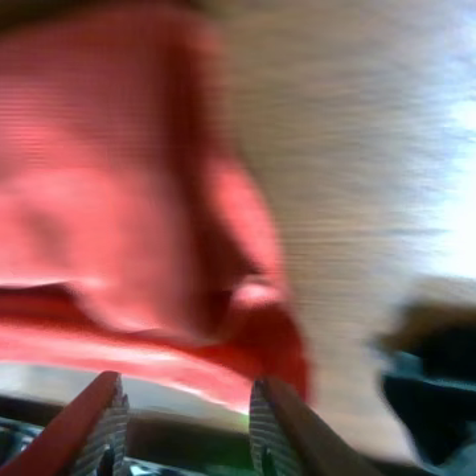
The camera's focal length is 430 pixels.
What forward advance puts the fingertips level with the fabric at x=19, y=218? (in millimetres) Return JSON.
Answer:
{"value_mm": 22}
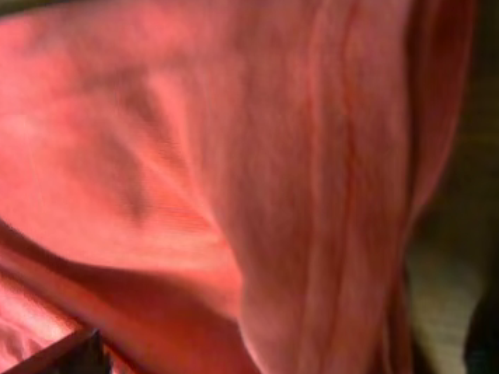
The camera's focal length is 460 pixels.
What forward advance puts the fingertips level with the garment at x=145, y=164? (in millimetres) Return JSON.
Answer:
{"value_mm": 39}
